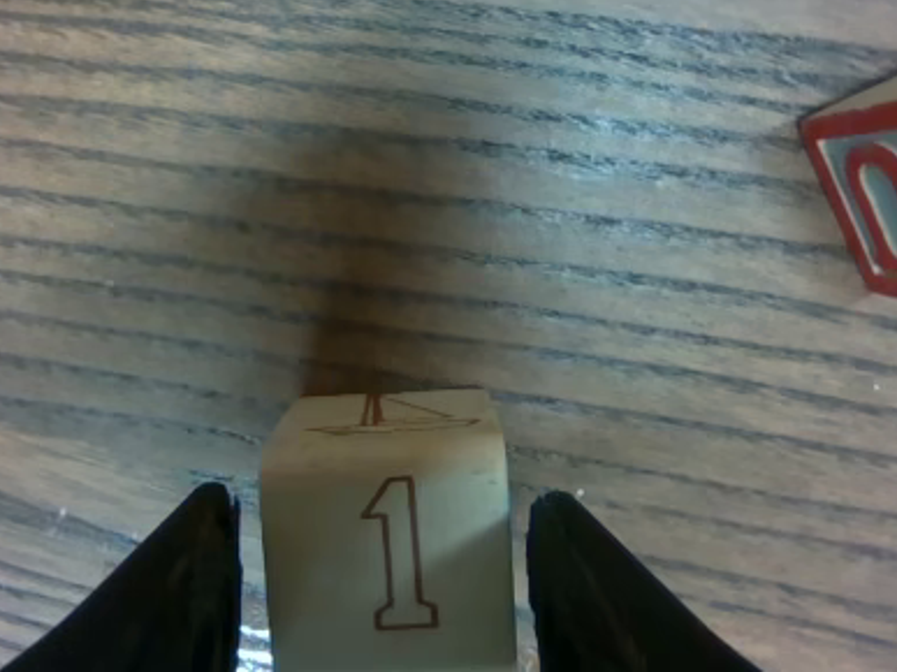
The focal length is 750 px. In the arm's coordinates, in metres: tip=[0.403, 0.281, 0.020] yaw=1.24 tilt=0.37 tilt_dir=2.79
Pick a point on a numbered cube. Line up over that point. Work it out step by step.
Numbered cube: at (388, 536)
Going straight down, the gripper lands at: (402, 528)
Gap right in the image ≈ -0.002 m
Gap up in the image ≈ 0.003 m
Image right, in the arm's axes = (cos(yaw), sin(yaw)) = (cos(1.24), sin(1.24)) = (0.325, 0.946)
Image up, in the arm's axes = (-sin(yaw), cos(yaw)) = (-0.946, 0.325)
Move = gap right × image right + gap up × image up = -0.002 × (0.325, 0.946) + 0.003 × (-0.946, 0.325) = (-0.003, -0.001) m
Target = tip + move = (0.403, 0.281) + (-0.003, -0.001) = (0.400, 0.280) m
Distance to move = √((-0.003)² + (-0.001)²) = 0.003 m
Lined up already (within 0.02 m)? 0.003 < 0.02, so yes
